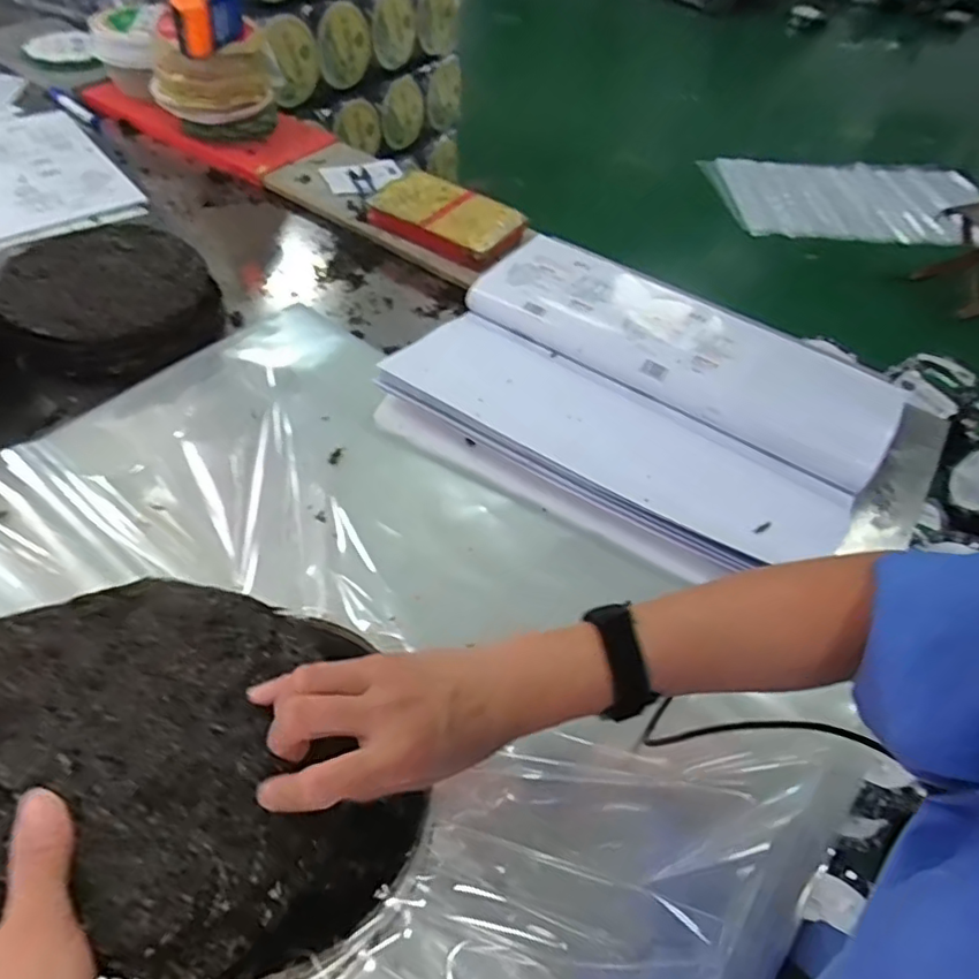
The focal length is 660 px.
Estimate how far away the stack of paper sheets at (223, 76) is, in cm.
96.4
